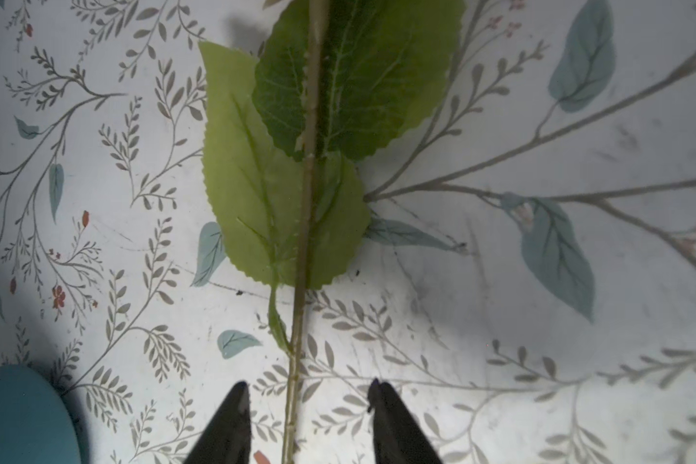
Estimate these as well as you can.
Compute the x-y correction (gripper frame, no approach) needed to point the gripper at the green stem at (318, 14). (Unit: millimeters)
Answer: Right by 3 mm and up by 94 mm
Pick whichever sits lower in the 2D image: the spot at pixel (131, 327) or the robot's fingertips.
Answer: The robot's fingertips
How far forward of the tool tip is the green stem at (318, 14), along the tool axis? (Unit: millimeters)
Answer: 53 mm
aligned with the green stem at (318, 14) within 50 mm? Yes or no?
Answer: No
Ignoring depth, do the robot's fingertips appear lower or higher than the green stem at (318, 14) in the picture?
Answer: Lower
